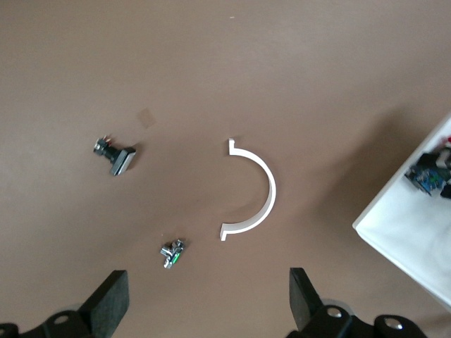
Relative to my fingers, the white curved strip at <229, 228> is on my right.
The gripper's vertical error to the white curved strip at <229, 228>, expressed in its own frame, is 0.077 m down.
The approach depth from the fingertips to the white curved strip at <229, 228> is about 0.352 m.
